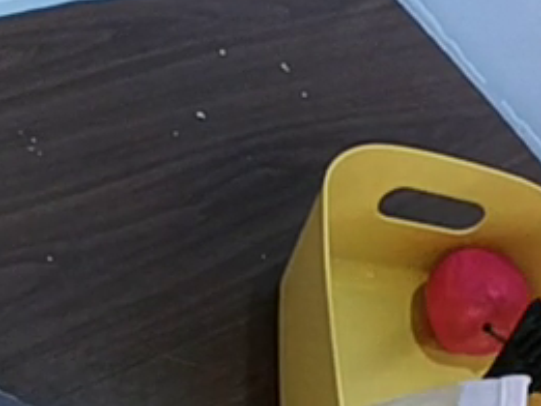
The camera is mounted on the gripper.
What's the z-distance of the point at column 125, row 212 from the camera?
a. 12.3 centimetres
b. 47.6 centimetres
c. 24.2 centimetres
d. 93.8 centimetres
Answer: b. 47.6 centimetres
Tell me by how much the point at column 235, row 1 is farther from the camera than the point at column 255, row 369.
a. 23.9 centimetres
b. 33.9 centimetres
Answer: a. 23.9 centimetres
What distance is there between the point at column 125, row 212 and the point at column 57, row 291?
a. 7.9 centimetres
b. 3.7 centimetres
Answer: a. 7.9 centimetres
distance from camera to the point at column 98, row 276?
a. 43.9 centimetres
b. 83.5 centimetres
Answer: a. 43.9 centimetres
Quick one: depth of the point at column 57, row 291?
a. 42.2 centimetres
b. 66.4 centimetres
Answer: a. 42.2 centimetres
